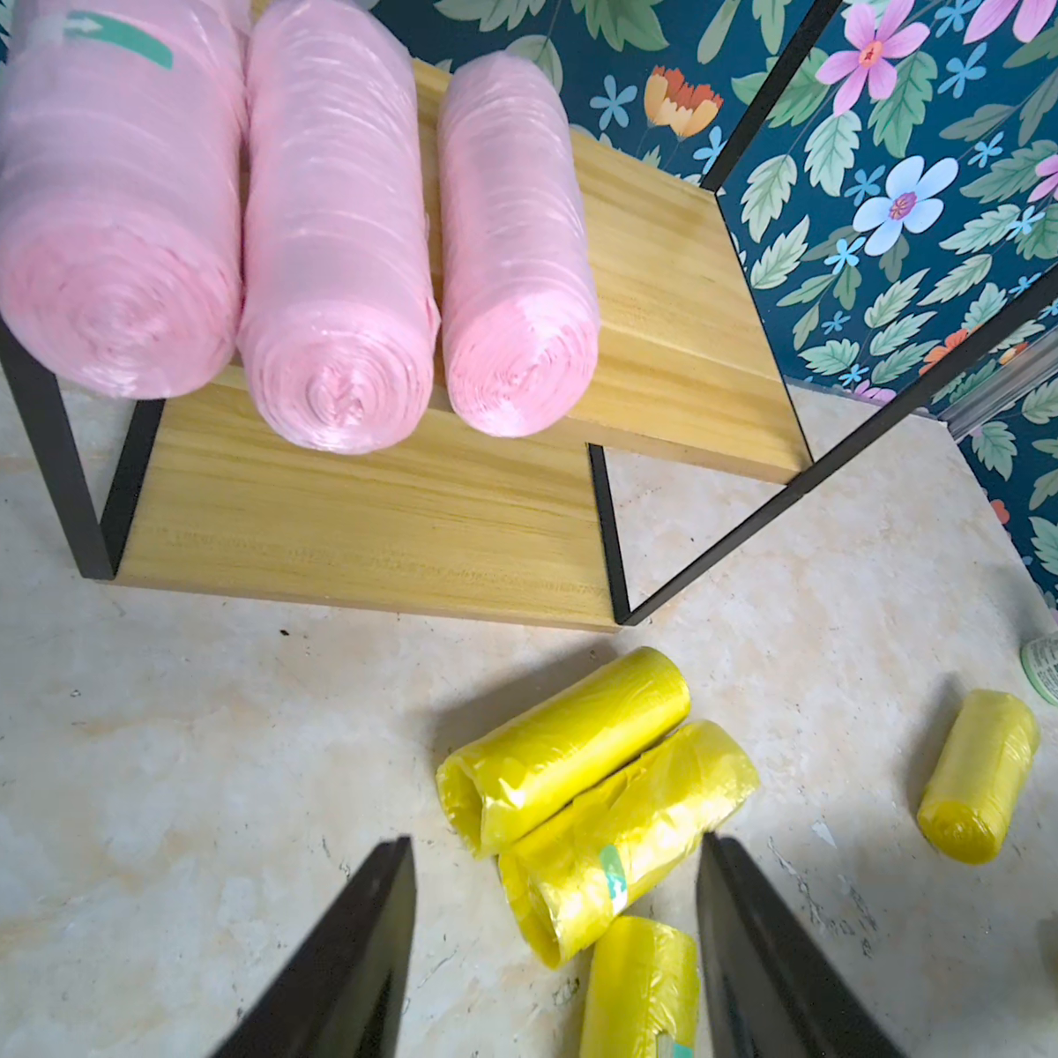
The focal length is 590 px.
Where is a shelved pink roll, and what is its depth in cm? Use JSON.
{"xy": [521, 314], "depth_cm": 15.8}
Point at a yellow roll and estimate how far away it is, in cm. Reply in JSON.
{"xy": [510, 780], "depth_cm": 27.3}
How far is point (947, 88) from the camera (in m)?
0.46
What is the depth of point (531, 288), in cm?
15.8
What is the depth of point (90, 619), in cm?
27.5
